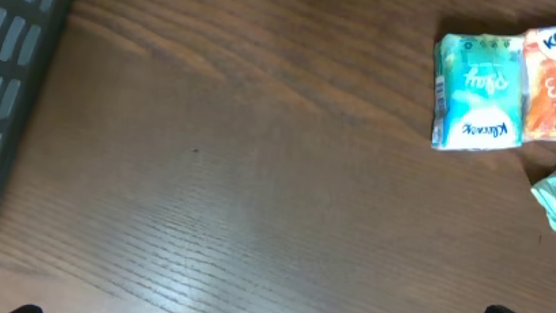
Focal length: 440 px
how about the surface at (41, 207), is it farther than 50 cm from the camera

No

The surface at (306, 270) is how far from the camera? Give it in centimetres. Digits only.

32.9

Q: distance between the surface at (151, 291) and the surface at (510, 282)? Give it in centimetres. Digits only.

26.9

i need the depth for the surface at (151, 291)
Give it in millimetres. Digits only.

328

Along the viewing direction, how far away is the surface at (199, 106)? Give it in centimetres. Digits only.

32.3

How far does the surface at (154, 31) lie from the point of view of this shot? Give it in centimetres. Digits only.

32.0

